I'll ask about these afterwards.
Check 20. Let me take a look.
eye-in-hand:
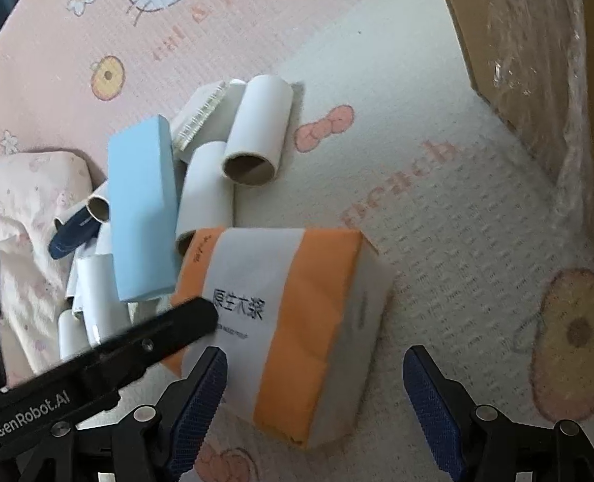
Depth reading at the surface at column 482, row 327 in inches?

about 4.5 inches

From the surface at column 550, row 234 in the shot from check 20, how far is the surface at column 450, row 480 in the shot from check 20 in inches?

about 4.8 inches

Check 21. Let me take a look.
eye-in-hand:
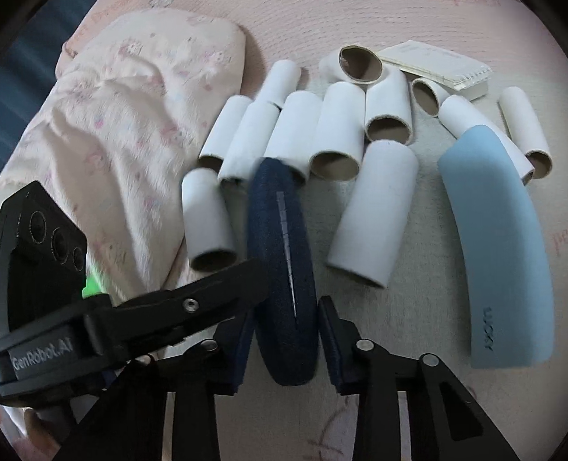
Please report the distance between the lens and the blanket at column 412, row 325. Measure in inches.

about 4.8 inches

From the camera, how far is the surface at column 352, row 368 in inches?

about 2.7 inches

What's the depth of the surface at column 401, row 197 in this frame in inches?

about 5.5 inches

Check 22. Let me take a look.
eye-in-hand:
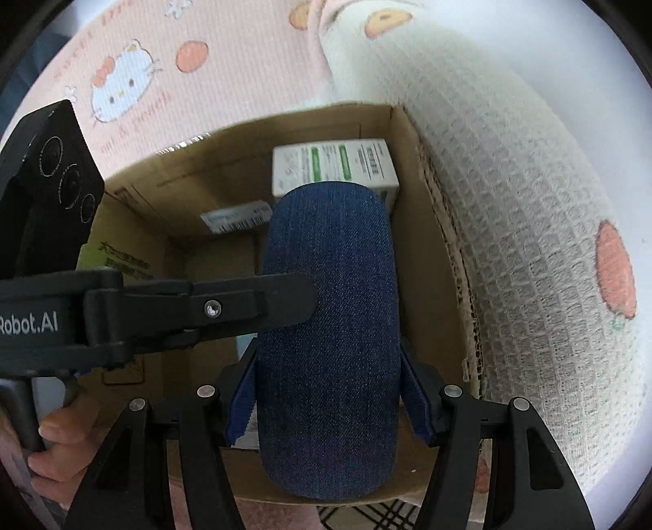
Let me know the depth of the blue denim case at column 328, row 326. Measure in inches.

about 3.8 inches

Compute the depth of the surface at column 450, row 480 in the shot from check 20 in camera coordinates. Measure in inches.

about 3.5 inches

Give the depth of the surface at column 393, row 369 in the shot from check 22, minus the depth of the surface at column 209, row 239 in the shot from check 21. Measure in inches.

-2.7 inches

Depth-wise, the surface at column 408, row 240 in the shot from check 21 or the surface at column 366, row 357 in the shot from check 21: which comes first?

the surface at column 366, row 357 in the shot from check 21

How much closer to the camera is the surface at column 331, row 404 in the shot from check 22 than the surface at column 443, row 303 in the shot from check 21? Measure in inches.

1.0 inches

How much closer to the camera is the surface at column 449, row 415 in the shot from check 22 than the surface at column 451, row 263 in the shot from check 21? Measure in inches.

2.3 inches

